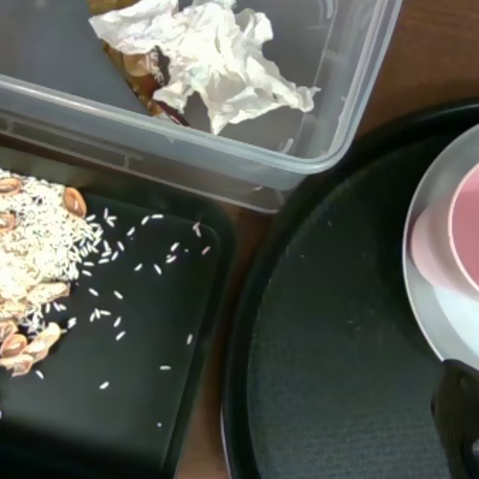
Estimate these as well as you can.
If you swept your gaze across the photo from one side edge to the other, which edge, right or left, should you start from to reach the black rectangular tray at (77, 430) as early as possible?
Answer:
Left.
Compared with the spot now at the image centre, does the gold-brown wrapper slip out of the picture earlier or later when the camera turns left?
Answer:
Later.
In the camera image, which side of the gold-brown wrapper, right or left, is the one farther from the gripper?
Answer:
Left.
